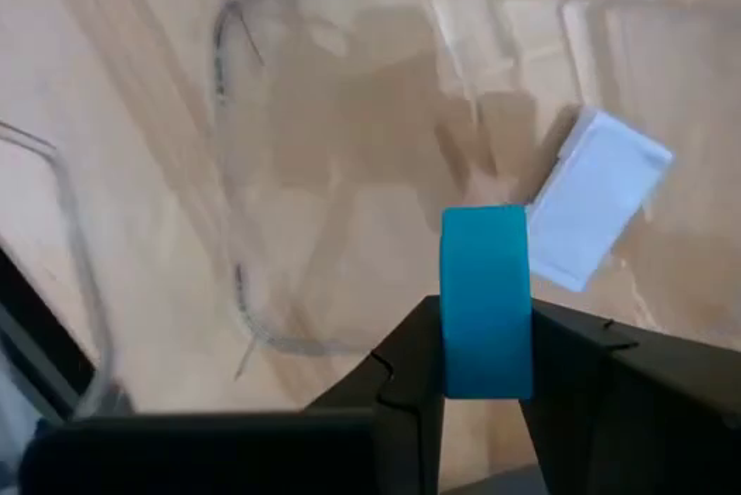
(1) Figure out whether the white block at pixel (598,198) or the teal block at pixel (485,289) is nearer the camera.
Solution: The teal block.
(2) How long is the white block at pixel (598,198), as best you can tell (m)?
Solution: 0.063m.
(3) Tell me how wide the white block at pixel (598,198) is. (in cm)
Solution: 3.5cm.
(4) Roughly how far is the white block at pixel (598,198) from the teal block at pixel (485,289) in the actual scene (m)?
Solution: 0.098m.
